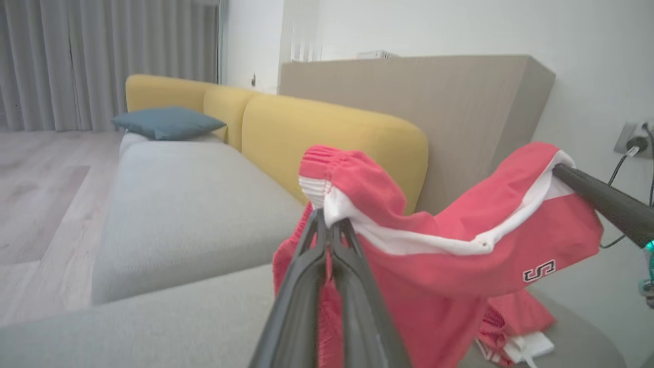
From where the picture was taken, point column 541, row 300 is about 53 cm away.
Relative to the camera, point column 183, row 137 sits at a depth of 146 cm.
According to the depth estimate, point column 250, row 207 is 73 cm from the camera.
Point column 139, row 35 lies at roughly 269 cm from the camera.
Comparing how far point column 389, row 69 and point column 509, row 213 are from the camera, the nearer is point column 509, row 213.
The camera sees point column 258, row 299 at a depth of 40 cm.
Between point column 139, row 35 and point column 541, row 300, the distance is 393 cm.
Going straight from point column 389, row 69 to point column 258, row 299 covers 95 cm.
